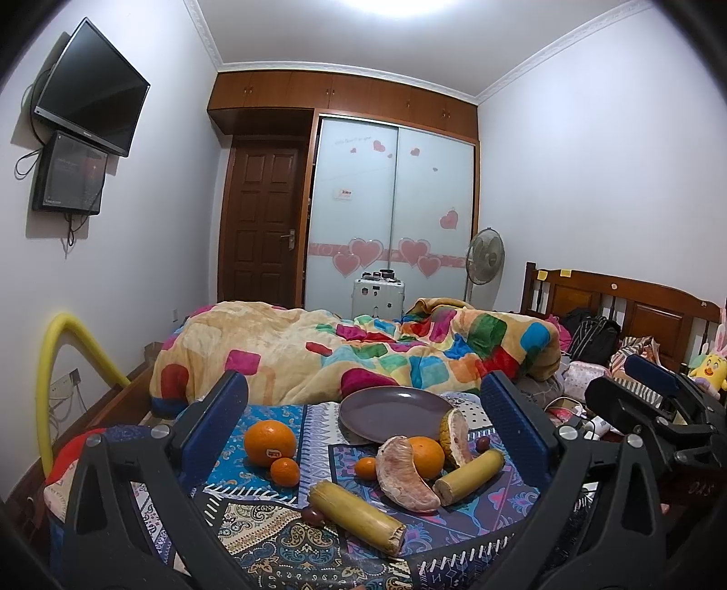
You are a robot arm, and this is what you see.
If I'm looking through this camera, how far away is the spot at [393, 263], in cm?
I'd say 230.9 cm.
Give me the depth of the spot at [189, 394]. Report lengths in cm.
Roughly 60.0 cm from the viewpoint.
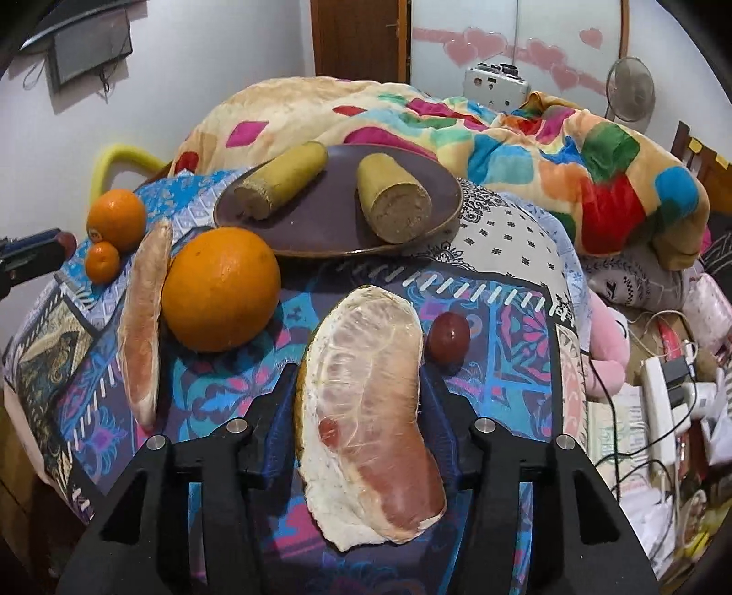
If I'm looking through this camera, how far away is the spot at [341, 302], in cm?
I'd say 12.4 cm.
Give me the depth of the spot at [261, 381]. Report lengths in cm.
Roughly 12.0 cm from the viewpoint.
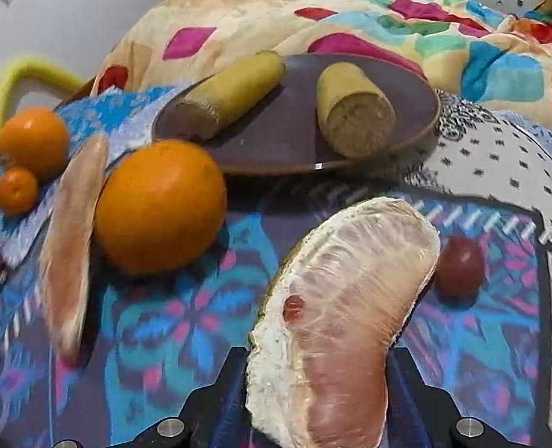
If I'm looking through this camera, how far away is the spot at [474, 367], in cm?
I'd say 10.8 cm.
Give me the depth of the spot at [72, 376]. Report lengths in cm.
Roughly 12.6 cm from the viewpoint.
